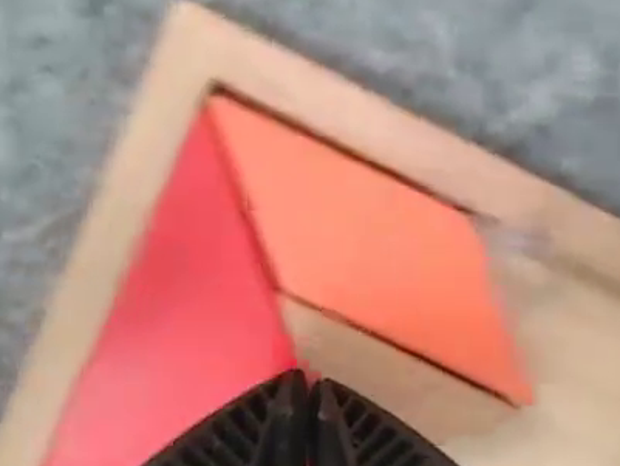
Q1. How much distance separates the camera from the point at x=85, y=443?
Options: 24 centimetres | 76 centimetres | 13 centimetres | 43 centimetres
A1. 13 centimetres

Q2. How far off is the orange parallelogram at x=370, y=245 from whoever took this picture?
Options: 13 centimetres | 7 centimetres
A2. 13 centimetres

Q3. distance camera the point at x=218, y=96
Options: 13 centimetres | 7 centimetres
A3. 13 centimetres

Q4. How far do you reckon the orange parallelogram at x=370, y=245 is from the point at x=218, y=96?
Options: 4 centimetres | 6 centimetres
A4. 4 centimetres

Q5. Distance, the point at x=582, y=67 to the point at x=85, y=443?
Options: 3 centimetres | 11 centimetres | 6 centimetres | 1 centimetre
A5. 11 centimetres

